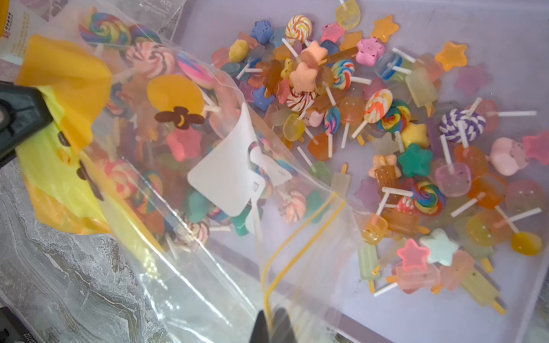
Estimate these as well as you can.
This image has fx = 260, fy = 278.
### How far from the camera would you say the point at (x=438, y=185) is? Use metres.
0.188m

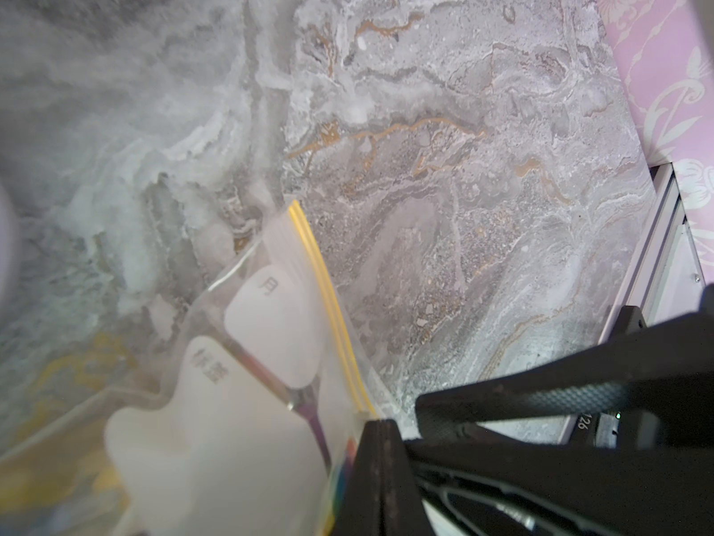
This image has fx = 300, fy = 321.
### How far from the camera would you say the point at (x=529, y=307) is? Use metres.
0.179m

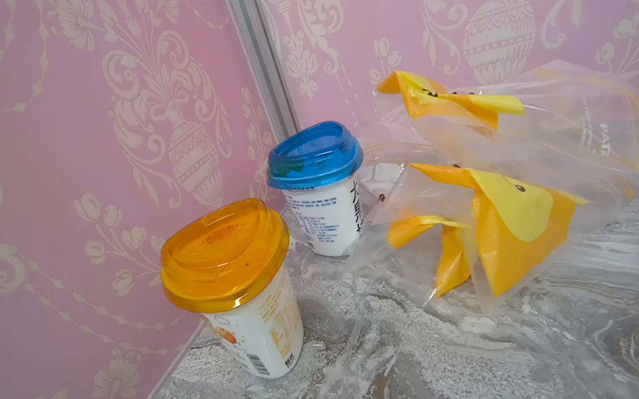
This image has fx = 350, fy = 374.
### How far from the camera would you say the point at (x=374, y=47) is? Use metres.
0.526m

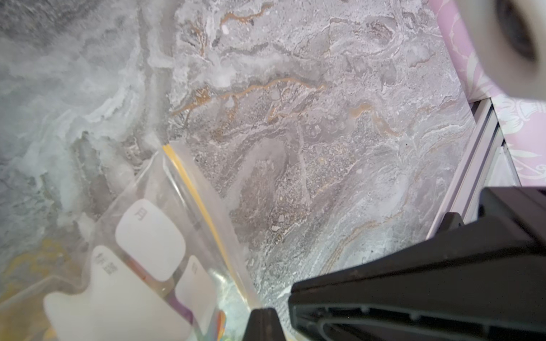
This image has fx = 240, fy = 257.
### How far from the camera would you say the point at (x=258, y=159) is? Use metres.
0.152m

